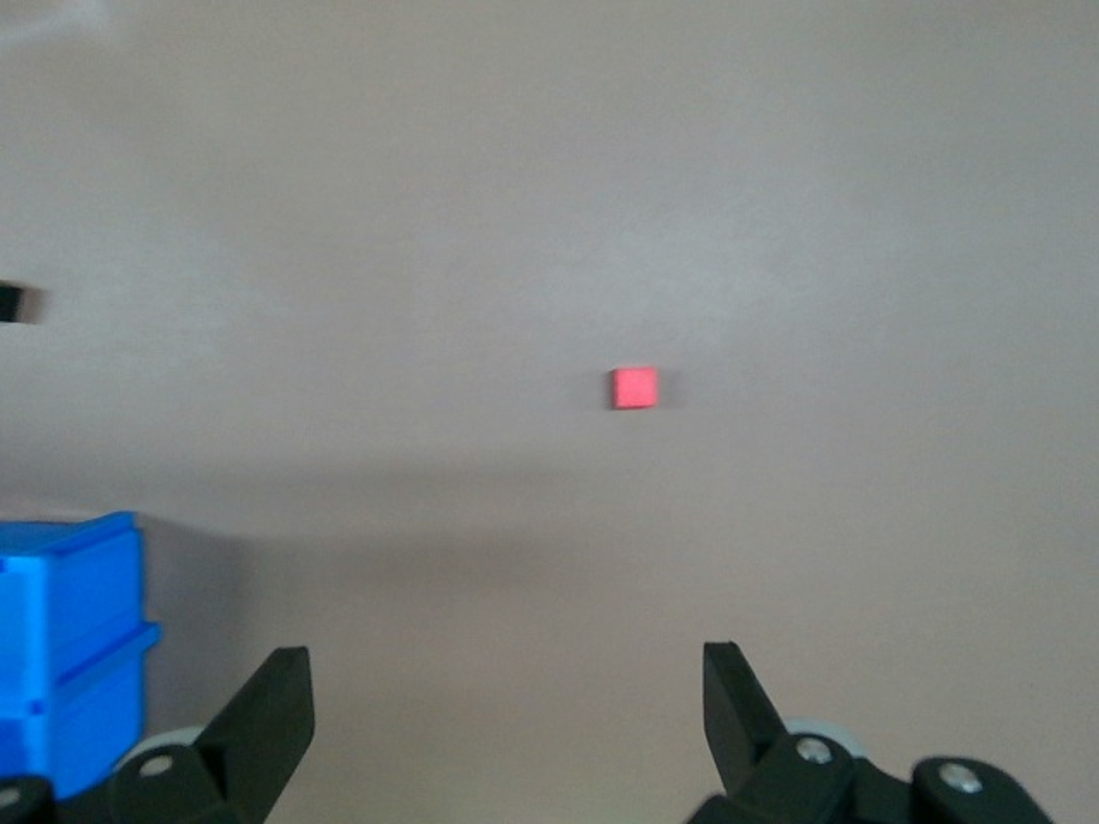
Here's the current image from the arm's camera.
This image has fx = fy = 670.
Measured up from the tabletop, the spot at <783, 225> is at 0.0 inches.
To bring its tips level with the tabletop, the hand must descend 19.1 inches.
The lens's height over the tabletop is 25.3 inches.
